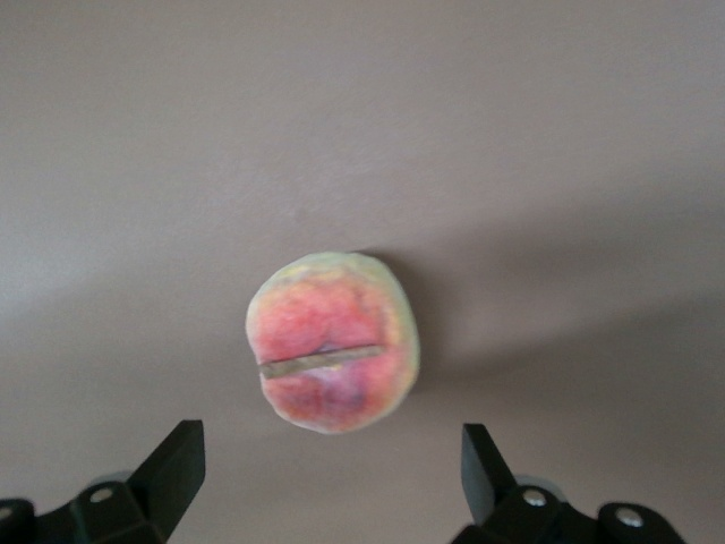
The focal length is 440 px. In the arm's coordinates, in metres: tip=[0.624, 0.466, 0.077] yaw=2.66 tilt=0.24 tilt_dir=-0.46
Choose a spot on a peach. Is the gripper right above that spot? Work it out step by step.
Peach: at (333, 339)
Going straight down, the gripper lands at: (348, 413)
Gap right in the picture ≈ -0.005 m
Gap up in the picture ≈ 0.031 m
Picture right, in the arm's axes = (cos(yaw), sin(yaw)) = (cos(2.66), sin(2.66)) = (-0.886, 0.463)
Picture up, in the arm's axes = (-sin(yaw), cos(yaw)) = (-0.463, -0.886)
Move = gap right × picture right + gap up × picture up = -0.005 × (-0.886, 0.463) + 0.031 × (-0.463, -0.886) = (-0.010, -0.030) m
Goal = tip + move = (0.624, 0.466) + (-0.010, -0.030) = (0.614, 0.436) m
Length of the move = √((-0.010)² + (-0.030)²) = 0.032 m
Lined up (within 0.02 m)? 0.032 ≥ 0.02, so no
